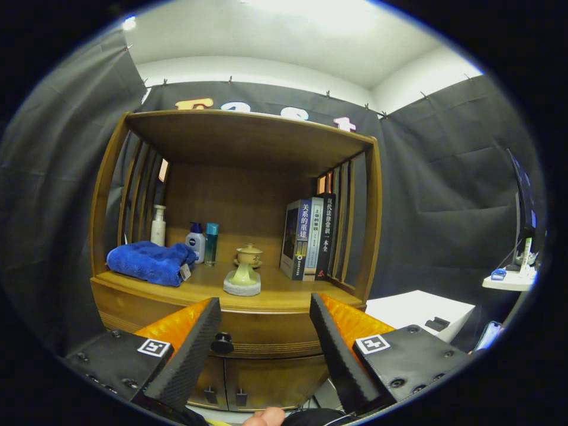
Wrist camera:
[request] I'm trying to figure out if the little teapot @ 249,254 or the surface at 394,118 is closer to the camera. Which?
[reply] The little teapot @ 249,254.
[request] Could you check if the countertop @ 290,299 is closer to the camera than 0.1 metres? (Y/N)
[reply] N.
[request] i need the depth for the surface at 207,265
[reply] Around 0.549 metres.
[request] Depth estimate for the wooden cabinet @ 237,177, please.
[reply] Around 0.683 metres.
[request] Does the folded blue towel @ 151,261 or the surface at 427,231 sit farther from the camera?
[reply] The surface at 427,231.
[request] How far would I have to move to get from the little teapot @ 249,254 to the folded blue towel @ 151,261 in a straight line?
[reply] Around 0.307 metres.
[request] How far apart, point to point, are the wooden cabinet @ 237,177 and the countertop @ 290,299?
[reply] Around 0.515 metres.
